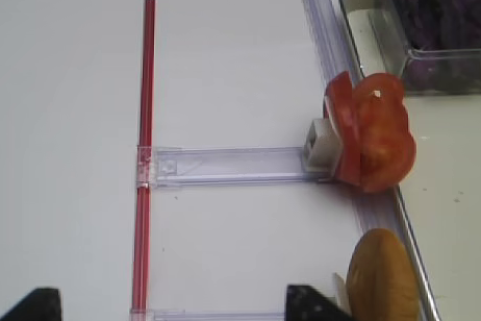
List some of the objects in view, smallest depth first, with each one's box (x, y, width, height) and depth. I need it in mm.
- red tomato: [360, 125, 56, 68], 356 mm
- red tomato: [325, 72, 35, 114], 369 mm
- clear plastic strip: [137, 147, 192, 41], 412 mm

